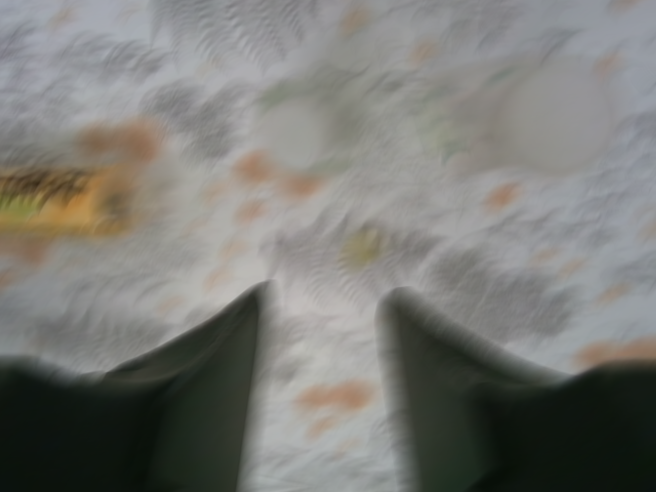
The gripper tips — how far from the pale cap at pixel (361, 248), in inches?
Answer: 8.8 in.
